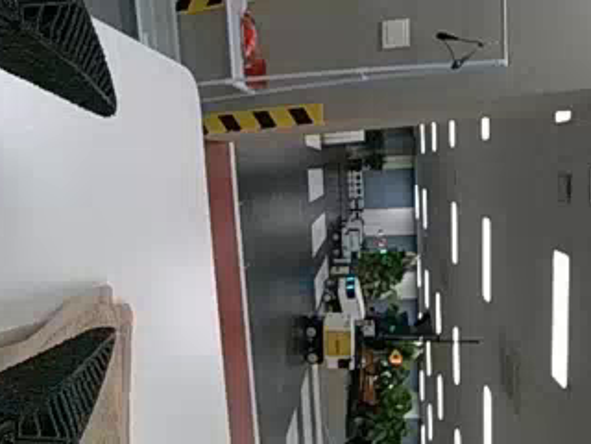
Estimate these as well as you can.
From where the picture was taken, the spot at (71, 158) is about 0.297 meters away.
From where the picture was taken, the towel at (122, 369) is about 0.336 meters away.
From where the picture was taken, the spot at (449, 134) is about 8.547 meters away.
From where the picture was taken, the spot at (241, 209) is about 3.278 meters away.
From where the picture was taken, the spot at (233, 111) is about 2.068 meters away.
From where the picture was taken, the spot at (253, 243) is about 3.573 meters away.
